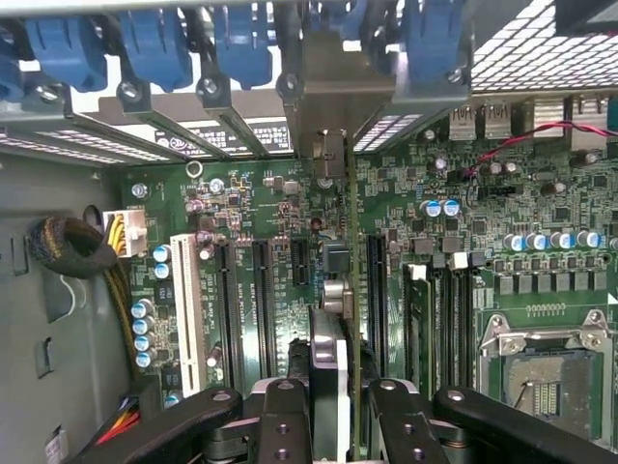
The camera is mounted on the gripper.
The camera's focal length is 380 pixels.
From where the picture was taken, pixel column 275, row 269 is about 20.9 cm away.
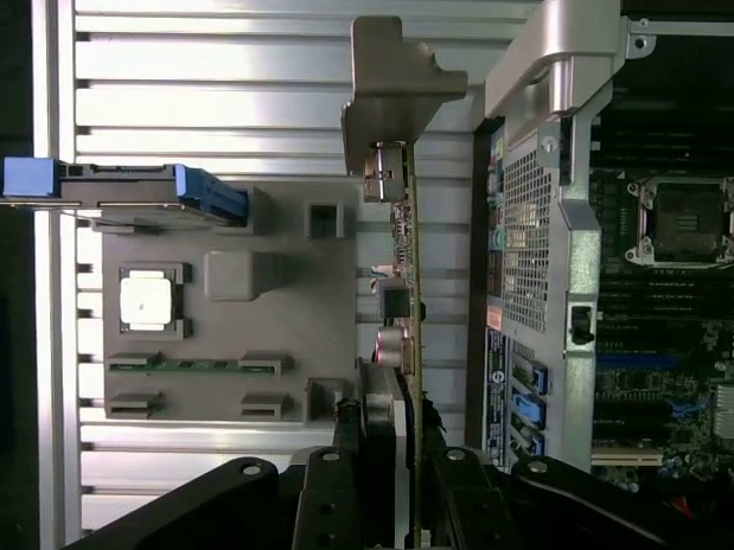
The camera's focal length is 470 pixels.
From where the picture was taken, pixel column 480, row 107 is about 36.4 cm away.
